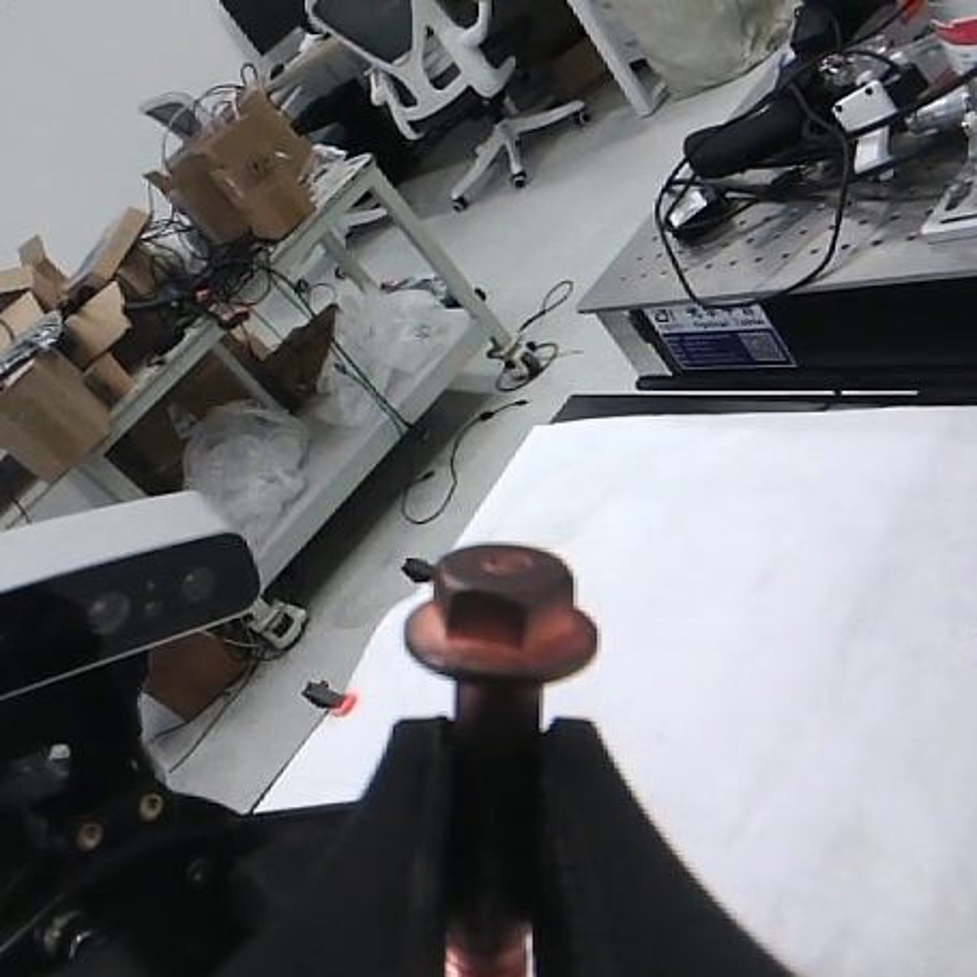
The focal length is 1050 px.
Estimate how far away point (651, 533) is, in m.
0.70
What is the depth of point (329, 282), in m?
3.01
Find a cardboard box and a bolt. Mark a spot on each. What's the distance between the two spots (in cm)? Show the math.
Cardboard box: pixel (44, 417), depth ≈ 194.4 cm
Bolt: pixel (503, 628), depth ≈ 10.4 cm
Difference across the image ≈ 83.0 cm
Depth difference = 194.4 − 10.4 = 184.0 cm
Distance = √(difference across the image² + depth difference²) = √(83.0² + 184.0²) = 201.9 cm
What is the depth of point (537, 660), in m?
0.10
